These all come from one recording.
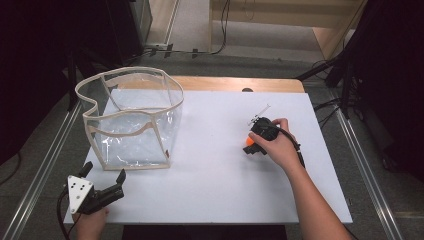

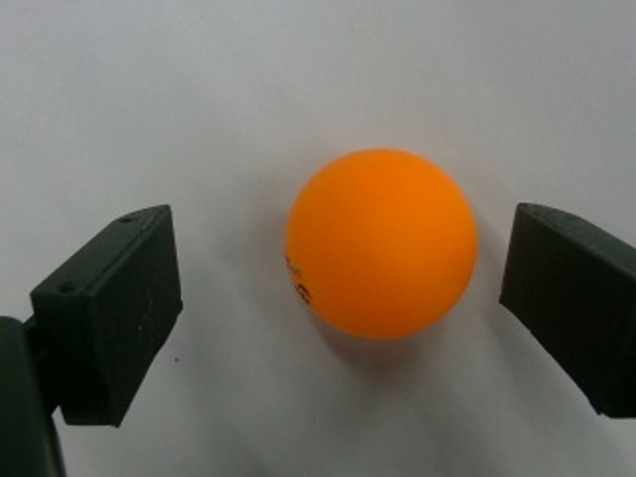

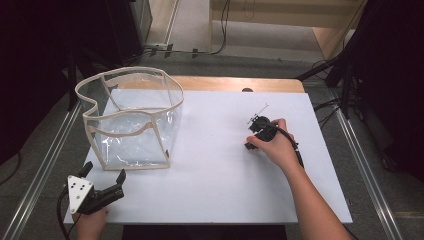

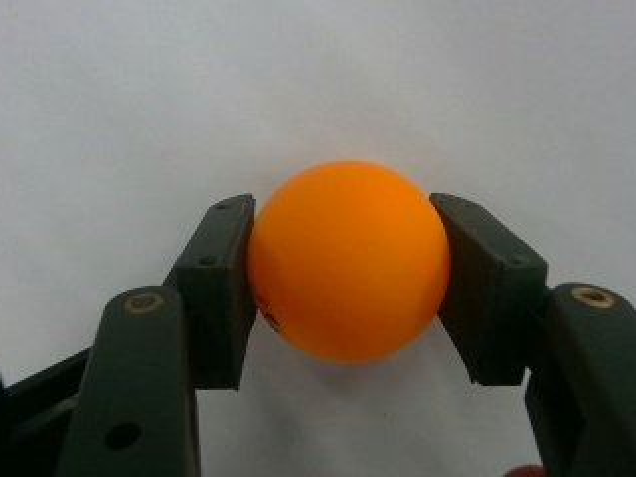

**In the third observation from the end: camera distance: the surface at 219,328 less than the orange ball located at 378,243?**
No.

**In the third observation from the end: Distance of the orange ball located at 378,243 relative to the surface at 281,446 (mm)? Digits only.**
68

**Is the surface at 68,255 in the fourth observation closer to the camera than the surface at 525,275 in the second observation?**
No.

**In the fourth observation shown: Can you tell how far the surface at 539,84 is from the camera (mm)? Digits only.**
111

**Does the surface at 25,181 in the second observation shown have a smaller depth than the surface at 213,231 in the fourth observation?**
No.

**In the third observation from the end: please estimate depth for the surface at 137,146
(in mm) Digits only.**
118

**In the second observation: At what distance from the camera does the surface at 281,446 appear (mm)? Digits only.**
115

